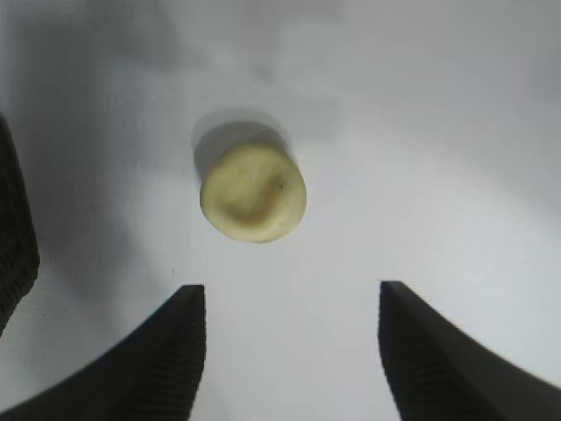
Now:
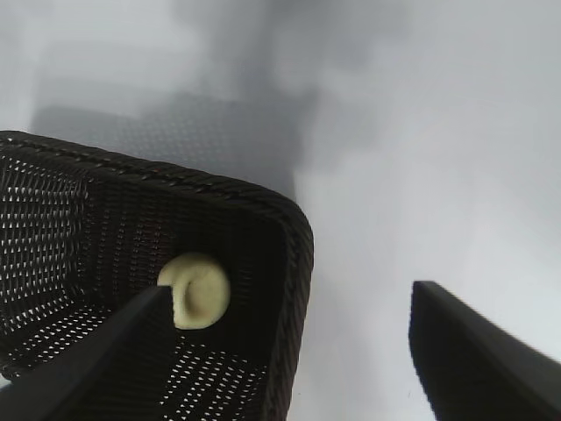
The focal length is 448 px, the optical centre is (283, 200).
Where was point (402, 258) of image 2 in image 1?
[116, 110]
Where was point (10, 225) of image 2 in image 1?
out of view
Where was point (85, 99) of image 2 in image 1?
out of view
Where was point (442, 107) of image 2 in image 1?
out of view
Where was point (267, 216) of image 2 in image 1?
out of view
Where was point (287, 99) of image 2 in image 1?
out of view
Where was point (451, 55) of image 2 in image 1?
out of view
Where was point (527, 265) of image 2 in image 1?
[248, 78]
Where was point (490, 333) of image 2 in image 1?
on the gripper
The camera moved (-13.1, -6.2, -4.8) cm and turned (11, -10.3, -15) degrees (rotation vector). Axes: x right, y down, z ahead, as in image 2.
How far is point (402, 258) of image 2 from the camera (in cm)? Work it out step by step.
Match in image 1: (116, 110)
Lens distortion: small
Without the rotation = (116, 110) rotated by (-11, 10.3, 15) degrees = (221, 171)
Shift in x = 221 - 402 = -181 px
Pixels from centre = 221 - 283 = -62 px
Depth = (focal length * move right - pixels from centre * move ahead) / shift = (448 * (-13.1) - (-62) * (-4.8)) / (-181) = (-5868.8 - 297.6) / (-181) = -6166.4 / (-181) = 34.1 cm
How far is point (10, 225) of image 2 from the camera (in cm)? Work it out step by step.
Match in image 1: out of view, so can't triangulate
Estimated depth: about 37.9 cm
